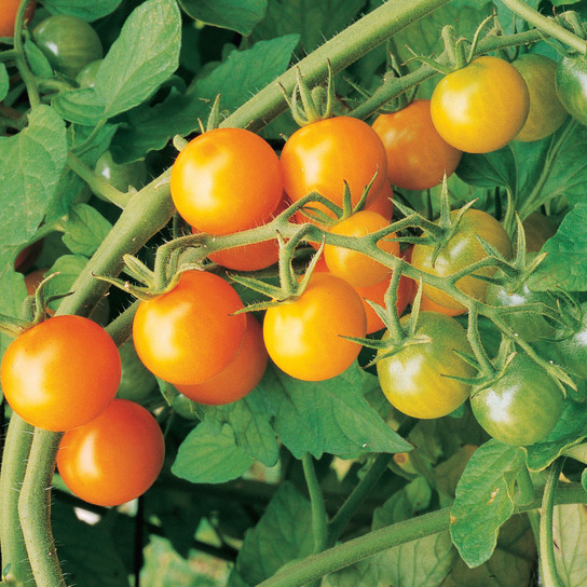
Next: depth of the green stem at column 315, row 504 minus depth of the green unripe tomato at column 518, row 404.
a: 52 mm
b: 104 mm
b
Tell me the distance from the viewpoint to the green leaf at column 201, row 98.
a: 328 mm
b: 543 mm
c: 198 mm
a
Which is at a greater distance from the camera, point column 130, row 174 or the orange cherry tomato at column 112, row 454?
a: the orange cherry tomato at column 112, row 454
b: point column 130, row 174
b
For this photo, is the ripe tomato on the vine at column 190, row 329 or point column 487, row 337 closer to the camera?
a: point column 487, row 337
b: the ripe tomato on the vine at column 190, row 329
b
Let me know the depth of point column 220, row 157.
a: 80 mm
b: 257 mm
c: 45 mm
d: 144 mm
b
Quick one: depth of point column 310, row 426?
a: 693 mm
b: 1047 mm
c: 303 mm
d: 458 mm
c
